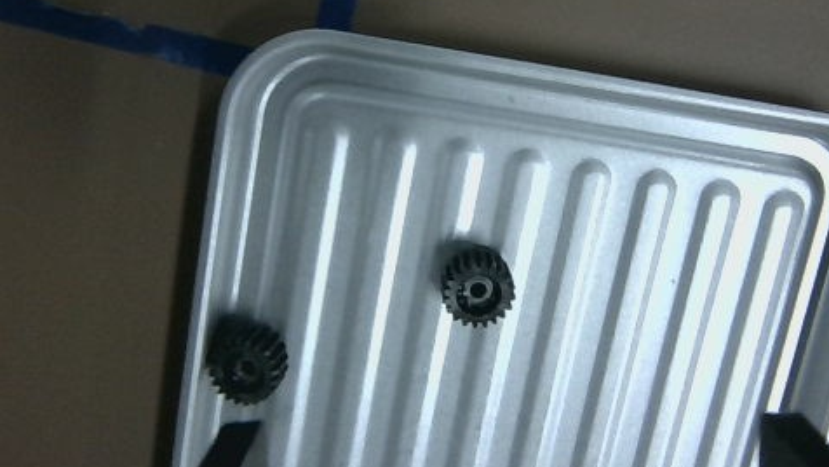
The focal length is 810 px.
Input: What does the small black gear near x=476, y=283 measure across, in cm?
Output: Looks like 2.0 cm.
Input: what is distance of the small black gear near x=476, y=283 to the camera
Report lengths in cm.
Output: The small black gear near x=476, y=283 sits about 23.7 cm away.
